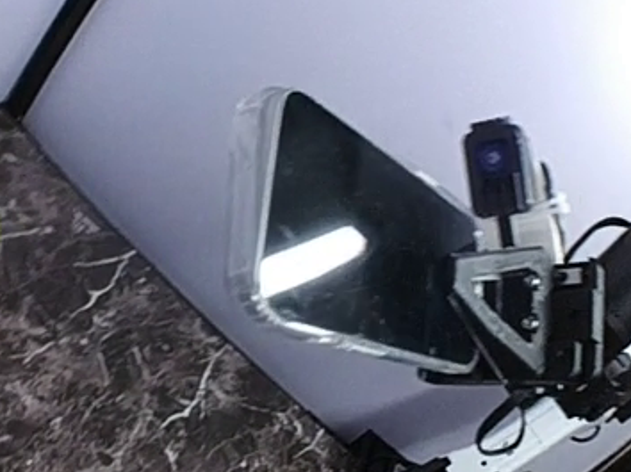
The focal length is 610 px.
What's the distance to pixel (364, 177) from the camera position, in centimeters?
20.6 cm

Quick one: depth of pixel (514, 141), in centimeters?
31.9 cm

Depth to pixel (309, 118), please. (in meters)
0.184 m

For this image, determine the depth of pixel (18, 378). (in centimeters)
51.3 cm

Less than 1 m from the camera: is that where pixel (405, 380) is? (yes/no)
Yes

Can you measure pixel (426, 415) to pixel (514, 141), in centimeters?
58.0 cm

